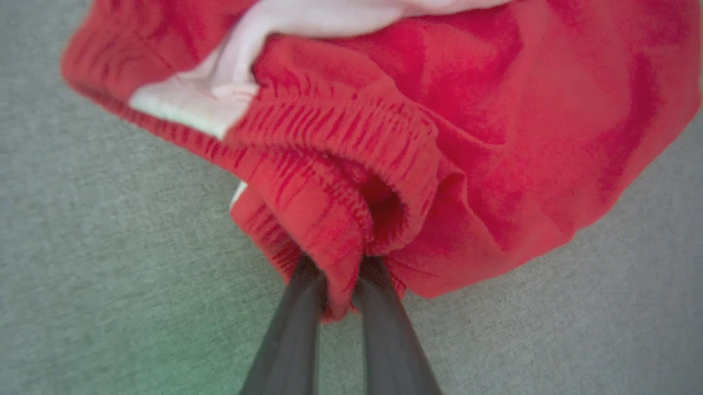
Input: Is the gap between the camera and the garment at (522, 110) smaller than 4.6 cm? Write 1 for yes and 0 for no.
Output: 0
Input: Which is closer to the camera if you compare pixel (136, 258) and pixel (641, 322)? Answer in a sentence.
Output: Pixel (136, 258) is closer to the camera.
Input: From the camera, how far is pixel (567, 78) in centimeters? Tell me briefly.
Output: Close to 12.0 cm.
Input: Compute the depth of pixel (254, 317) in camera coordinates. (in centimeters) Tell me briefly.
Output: Roughly 8.4 cm from the viewpoint.
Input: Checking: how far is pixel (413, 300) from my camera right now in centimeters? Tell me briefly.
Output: About 9.7 cm from the camera.
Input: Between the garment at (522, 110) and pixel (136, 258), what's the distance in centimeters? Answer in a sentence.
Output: That's roughly 14.5 cm.
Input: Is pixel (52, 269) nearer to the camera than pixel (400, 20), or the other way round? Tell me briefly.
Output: Closer: pixel (52, 269)
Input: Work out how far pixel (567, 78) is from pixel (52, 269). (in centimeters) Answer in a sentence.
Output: It's about 20.4 cm.
